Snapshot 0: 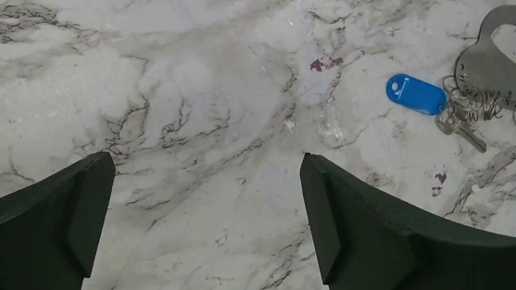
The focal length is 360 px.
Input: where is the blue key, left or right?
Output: Right
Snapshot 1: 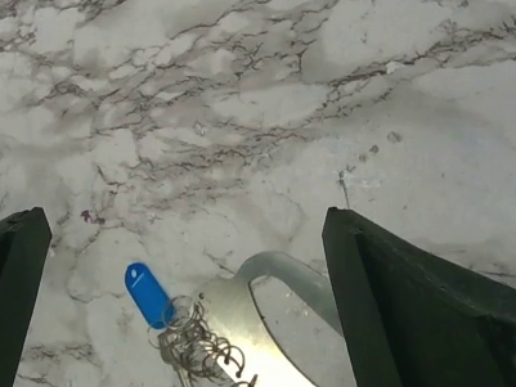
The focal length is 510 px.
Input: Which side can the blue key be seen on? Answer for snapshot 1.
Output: Left
